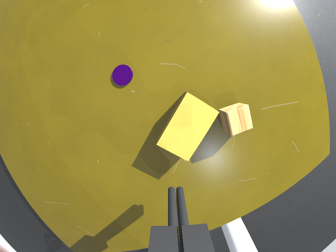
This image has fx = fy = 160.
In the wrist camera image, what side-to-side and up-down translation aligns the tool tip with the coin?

Left 2.1 inches, up 4.6 inches.

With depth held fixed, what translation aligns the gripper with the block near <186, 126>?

Right 0.4 inches, up 2.6 inches.

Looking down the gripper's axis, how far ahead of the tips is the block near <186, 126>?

0.3 inches.

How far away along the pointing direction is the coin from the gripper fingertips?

1.0 inches.

